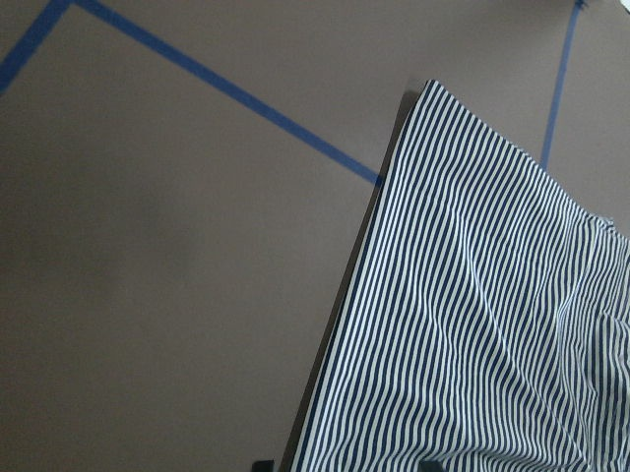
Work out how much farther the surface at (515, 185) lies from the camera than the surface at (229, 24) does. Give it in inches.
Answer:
Approx. 3.5 in
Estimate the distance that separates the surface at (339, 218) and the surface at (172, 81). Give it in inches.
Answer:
Approx. 5.3 in
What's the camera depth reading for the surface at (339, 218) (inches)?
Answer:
Approx. 12.2 in
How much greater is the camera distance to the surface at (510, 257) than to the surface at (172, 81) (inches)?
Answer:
Approx. 4.3 in
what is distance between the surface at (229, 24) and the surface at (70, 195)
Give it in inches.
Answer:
Approx. 5.8 in
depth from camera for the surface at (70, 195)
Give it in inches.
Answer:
Approx. 9.6 in
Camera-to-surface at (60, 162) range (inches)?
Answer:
Approx. 9.6 in
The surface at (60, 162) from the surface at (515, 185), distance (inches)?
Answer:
Approx. 13.2 in
